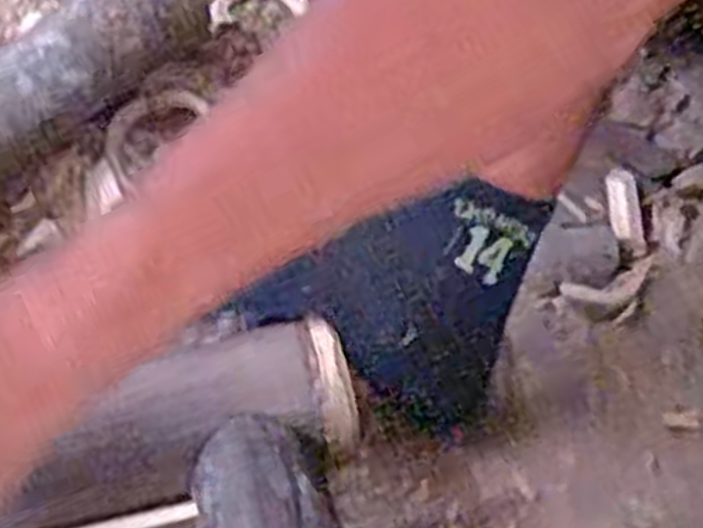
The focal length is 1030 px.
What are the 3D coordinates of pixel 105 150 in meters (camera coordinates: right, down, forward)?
(-0.162, -0.074, 0.661)

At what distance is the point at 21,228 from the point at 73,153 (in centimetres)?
5.8

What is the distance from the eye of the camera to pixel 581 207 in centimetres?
66.8

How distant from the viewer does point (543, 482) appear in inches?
23.09

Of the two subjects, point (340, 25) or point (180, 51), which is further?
point (180, 51)

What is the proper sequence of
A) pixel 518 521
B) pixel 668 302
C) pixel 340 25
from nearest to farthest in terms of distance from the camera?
1. pixel 340 25
2. pixel 518 521
3. pixel 668 302

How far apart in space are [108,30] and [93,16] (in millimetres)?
14

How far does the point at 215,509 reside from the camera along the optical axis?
492 millimetres

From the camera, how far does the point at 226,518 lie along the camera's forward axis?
0.489m

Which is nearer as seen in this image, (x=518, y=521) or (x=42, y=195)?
(x=518, y=521)

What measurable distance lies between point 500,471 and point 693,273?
6.83 inches

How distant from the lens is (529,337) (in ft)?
2.049

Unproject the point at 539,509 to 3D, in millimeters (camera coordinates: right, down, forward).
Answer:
(99, 129, 579)

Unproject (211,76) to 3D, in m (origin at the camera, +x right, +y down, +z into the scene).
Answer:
(-0.097, -0.129, 0.695)

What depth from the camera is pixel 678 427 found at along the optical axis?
1.988ft

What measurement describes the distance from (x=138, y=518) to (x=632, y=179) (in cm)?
36.9

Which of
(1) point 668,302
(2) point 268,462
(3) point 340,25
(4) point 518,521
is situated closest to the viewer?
(3) point 340,25

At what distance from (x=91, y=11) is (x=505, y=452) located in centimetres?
36.6

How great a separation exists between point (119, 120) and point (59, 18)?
0.250ft

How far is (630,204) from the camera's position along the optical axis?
666 mm

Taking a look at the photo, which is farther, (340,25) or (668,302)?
(668,302)

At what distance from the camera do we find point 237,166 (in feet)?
1.029

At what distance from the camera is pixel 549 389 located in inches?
23.97
